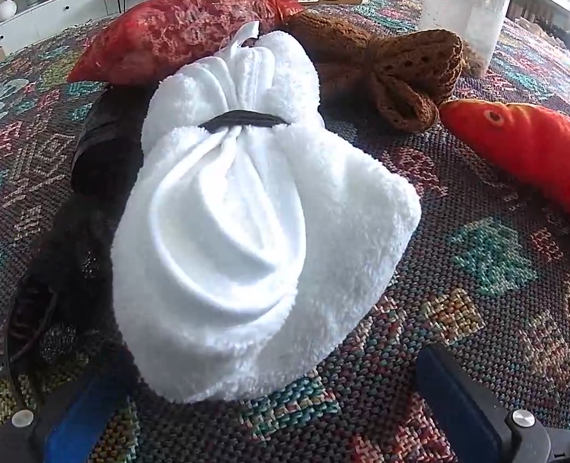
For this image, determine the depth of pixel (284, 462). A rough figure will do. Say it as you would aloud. eighty-eight millimetres
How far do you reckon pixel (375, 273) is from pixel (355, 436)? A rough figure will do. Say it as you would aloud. fifty-five millimetres
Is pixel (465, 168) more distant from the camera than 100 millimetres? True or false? true
